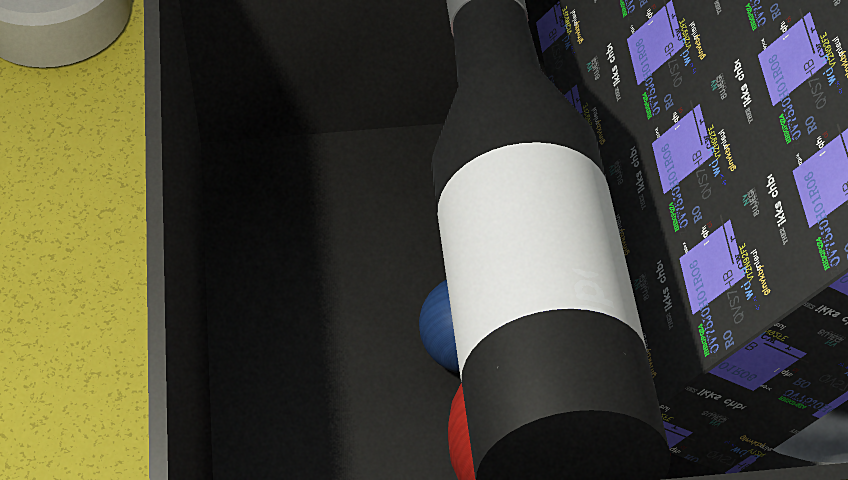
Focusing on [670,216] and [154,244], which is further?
[670,216]

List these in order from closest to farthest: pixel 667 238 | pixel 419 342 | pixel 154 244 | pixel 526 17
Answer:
pixel 154 244
pixel 667 238
pixel 526 17
pixel 419 342

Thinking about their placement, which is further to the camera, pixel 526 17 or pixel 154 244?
pixel 526 17

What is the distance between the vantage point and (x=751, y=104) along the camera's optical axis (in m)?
0.639

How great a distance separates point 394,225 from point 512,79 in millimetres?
158

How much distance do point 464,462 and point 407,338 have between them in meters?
0.106

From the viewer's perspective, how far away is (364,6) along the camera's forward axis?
2.539 feet

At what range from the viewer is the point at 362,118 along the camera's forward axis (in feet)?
2.717

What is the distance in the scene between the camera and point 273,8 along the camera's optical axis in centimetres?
77.0

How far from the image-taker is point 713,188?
0.640 metres

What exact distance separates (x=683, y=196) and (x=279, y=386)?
0.633ft

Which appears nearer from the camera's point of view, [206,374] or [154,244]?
[154,244]

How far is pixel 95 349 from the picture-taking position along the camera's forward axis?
765 mm

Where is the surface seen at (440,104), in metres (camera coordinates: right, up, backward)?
(0.007, 0.060, -0.826)

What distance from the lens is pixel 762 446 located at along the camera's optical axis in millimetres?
652

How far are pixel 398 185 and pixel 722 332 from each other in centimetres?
23.6

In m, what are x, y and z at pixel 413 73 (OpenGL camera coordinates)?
(-0.005, 0.072, -0.809)

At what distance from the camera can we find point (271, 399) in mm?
745

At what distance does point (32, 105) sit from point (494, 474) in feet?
1.215

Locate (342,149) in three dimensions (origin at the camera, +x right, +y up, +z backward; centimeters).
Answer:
(-3.6, 4.0, -82.7)

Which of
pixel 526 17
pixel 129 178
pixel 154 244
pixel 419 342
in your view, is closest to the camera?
pixel 154 244

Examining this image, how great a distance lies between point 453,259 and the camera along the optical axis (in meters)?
0.616

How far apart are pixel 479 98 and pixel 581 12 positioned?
106 mm
